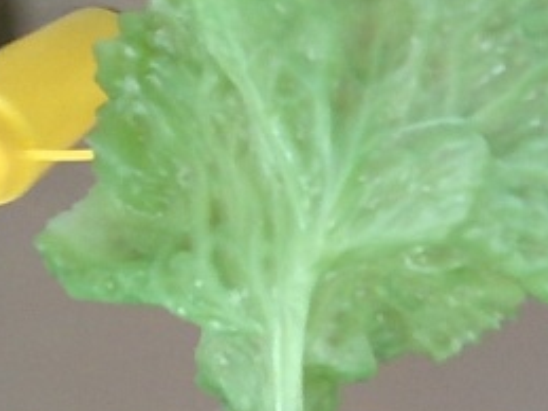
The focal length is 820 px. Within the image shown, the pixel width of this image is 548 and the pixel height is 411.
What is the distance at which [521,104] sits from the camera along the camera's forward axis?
0.467 ft

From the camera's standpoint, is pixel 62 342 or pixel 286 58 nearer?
pixel 286 58

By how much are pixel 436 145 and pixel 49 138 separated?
204mm

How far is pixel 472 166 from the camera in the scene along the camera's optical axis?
0.141m

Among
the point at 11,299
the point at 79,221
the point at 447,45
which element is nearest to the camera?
the point at 447,45

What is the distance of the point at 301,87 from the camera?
0.143 m

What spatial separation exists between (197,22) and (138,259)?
0.150ft

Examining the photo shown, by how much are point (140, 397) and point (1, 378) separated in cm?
8.8

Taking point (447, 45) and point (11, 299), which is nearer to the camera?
point (447, 45)

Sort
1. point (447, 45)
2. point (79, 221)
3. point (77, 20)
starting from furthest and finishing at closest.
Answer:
1. point (77, 20)
2. point (79, 221)
3. point (447, 45)

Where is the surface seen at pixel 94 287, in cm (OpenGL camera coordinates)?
(-3.4, -1.6, -16.1)

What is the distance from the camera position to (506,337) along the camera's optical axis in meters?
0.462

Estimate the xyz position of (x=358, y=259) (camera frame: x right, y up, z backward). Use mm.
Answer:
(15, -10, -145)

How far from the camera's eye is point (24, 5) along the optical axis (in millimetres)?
420

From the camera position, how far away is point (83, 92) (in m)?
0.346

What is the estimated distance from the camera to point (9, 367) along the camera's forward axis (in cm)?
52.2

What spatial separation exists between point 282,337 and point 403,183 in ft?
0.115

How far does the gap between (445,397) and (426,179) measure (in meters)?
0.373

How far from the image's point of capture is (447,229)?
0.468 ft

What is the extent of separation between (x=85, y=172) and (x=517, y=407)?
286mm

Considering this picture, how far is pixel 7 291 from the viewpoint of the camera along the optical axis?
1.634 feet

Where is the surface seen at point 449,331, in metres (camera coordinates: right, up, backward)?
(0.034, -0.024, -0.157)

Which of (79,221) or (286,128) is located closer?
(286,128)
